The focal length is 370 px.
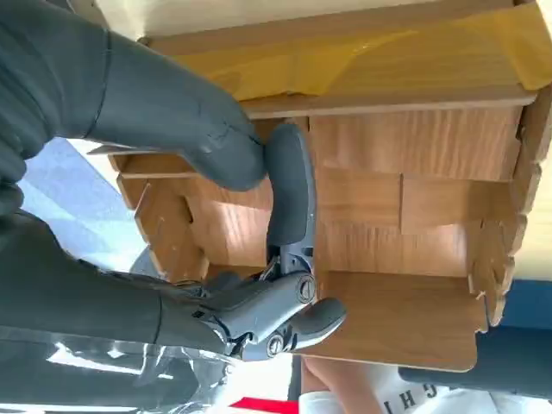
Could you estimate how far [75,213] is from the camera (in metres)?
2.18

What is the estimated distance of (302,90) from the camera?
162mm

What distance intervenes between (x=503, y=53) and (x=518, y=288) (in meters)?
0.35

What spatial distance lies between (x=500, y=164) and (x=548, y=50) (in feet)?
0.16

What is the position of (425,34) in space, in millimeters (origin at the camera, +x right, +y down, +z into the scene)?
(67, -77, 165)

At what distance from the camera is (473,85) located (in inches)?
5.65

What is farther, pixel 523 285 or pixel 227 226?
pixel 523 285

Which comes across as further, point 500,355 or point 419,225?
point 500,355

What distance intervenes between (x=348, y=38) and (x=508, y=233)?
120 mm

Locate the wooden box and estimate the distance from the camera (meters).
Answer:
(433, 191), 0.200 meters

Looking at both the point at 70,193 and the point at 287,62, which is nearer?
the point at 287,62

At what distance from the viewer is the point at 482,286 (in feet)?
0.72

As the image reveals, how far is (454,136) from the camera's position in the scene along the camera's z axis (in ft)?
0.55

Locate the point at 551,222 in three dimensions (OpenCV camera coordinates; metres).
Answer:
(0.234, 0.013, 0.311)

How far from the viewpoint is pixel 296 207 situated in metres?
0.13

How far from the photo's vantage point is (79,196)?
78.63 inches

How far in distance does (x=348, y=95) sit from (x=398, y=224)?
0.09 meters

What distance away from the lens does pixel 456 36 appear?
0.524ft
